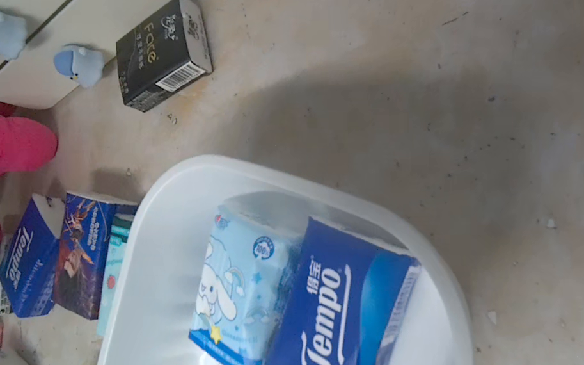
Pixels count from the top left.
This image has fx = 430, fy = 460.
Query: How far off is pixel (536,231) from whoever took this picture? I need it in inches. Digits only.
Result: 7.1
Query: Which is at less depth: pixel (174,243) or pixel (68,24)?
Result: pixel (174,243)
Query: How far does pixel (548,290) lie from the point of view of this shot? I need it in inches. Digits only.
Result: 6.9
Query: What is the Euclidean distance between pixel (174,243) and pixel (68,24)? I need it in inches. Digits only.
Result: 6.6
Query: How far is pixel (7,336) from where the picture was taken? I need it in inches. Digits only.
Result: 14.8
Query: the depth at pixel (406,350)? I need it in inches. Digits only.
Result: 7.8
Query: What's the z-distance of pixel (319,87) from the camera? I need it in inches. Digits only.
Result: 9.5
